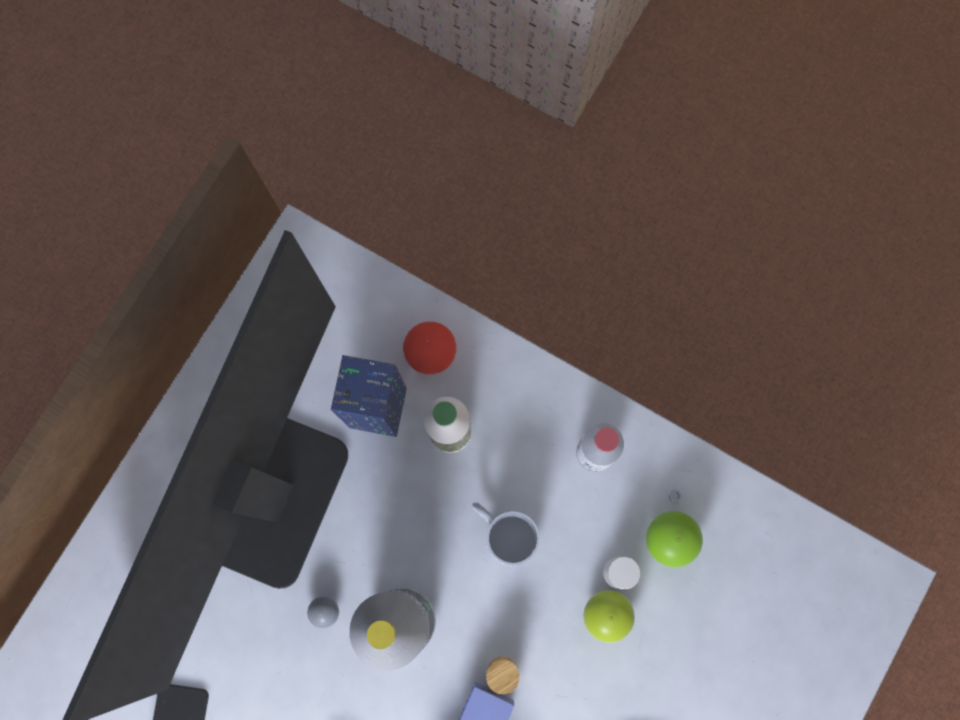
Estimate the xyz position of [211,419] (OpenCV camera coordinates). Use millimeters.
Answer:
(-275, 61, 1114)

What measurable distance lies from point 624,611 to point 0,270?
5.205 ft

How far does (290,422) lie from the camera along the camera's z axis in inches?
59.86

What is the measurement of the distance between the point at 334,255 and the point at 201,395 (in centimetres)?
27.5

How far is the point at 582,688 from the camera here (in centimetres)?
145.9

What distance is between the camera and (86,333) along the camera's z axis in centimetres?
228.3

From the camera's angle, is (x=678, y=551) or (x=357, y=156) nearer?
(x=678, y=551)

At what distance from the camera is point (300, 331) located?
4.352 feet

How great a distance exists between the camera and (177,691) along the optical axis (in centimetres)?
145.6

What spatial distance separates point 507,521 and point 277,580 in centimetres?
32.3

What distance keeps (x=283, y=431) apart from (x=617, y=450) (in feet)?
1.534

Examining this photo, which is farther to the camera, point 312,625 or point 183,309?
point 183,309

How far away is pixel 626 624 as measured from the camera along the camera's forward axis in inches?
55.87

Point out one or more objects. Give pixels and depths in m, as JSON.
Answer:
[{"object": "box", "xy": [369, 395], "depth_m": 1.349}, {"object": "bottle", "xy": [392, 628], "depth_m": 1.174}]

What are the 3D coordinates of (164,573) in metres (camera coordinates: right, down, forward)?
(-0.337, 0.228, 1.162)

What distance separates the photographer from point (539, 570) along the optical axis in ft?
4.884

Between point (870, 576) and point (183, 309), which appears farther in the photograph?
point (183, 309)

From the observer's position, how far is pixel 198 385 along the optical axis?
5.059ft
